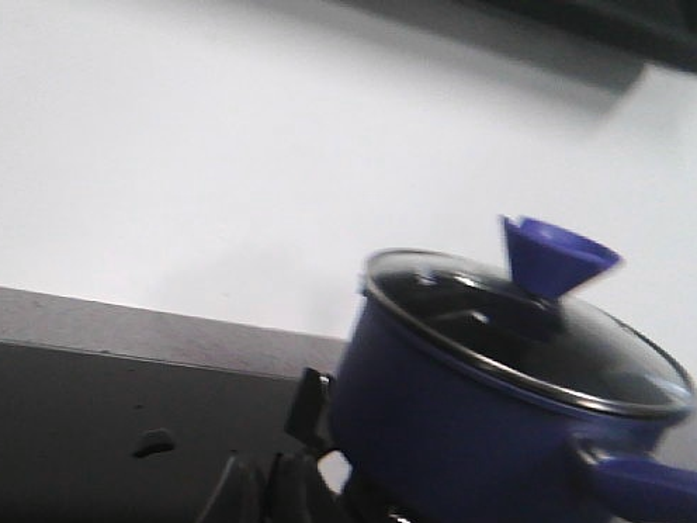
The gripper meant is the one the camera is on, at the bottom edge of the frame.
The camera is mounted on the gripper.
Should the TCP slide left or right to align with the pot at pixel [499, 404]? right
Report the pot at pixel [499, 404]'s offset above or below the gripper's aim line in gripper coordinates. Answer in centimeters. down: 6.4
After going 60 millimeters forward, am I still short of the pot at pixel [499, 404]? Yes.
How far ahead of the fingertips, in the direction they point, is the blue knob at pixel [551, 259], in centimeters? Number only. 20.4
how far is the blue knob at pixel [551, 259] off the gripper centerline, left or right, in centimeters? right: 12.9
